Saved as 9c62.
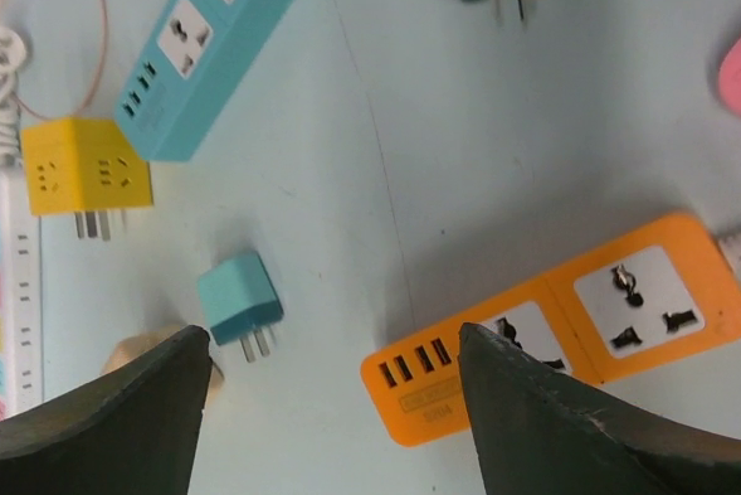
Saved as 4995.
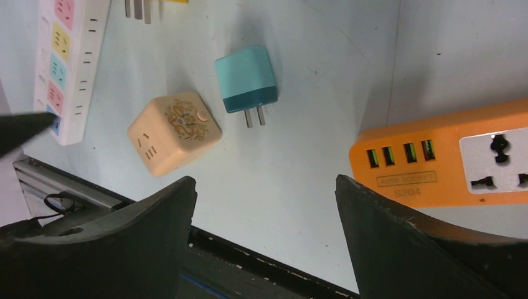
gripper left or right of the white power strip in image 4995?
Right.
